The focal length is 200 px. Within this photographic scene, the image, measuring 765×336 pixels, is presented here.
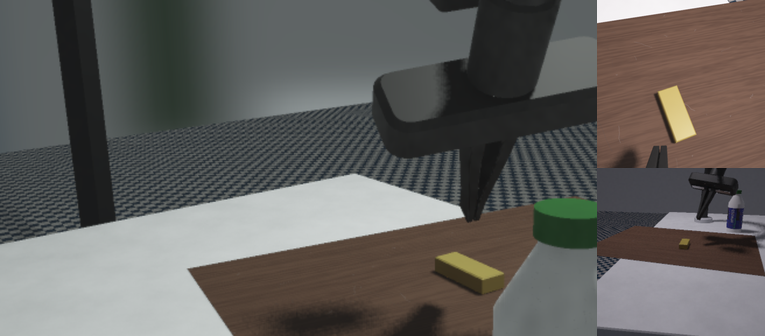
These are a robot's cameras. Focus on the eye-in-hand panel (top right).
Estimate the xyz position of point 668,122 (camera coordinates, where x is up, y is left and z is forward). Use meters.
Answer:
(-0.044, 0.014, 0.231)

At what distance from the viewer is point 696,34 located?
0.972ft

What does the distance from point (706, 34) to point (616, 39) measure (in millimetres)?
131

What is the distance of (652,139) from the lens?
23.6 centimetres

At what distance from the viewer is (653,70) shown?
268 millimetres

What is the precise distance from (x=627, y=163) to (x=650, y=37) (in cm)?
16.9

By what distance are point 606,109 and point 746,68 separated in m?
0.196

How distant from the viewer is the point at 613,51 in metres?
0.271

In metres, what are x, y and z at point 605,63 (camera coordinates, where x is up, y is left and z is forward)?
(0.027, 0.100, 0.263)

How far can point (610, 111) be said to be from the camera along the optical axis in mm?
242

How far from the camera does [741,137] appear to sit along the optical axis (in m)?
0.249

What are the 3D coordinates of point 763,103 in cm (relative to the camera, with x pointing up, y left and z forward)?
(-2.6, -11.1, 27.0)

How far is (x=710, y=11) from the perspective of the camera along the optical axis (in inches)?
12.40

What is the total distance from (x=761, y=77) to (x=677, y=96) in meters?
0.126

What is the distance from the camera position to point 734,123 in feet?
0.835

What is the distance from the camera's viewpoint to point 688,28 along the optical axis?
0.299 metres
